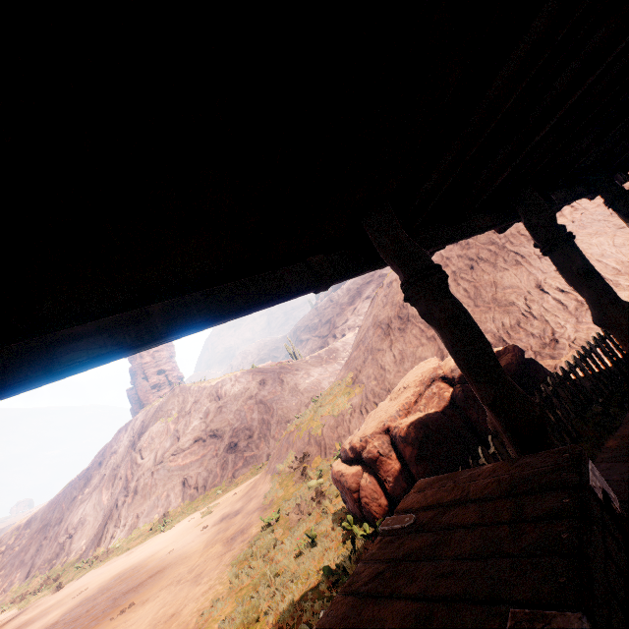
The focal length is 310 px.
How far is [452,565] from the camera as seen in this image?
1199 millimetres

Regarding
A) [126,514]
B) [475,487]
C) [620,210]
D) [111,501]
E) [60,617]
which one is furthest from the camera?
[111,501]

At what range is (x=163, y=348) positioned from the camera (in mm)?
67812

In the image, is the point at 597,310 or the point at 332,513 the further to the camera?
the point at 332,513

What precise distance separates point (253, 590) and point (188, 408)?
33.1 metres

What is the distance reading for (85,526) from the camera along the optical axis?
35.1 meters

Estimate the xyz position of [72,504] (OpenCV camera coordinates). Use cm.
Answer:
(-3170, 2489, 4116)

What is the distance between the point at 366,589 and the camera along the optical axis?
4.38 feet

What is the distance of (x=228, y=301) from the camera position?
2131 mm

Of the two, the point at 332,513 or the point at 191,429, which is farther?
the point at 191,429

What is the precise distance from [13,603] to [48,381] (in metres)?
42.8

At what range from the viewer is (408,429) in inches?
224

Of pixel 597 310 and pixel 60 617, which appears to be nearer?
pixel 597 310

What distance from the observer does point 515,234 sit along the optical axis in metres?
12.9

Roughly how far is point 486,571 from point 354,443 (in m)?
5.71

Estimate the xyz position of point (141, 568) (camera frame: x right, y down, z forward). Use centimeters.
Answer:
(-751, 1100, 1362)

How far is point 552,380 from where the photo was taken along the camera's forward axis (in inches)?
212

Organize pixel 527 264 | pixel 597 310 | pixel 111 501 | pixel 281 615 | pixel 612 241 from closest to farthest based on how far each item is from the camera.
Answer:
pixel 597 310 → pixel 281 615 → pixel 612 241 → pixel 527 264 → pixel 111 501

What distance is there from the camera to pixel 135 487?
2991 centimetres

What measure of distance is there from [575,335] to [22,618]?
30.5 meters

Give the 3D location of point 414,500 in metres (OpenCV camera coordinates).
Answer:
(0.58, 1.09, 1.84)

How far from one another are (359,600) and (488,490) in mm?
773

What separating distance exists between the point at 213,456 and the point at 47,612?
13375 mm
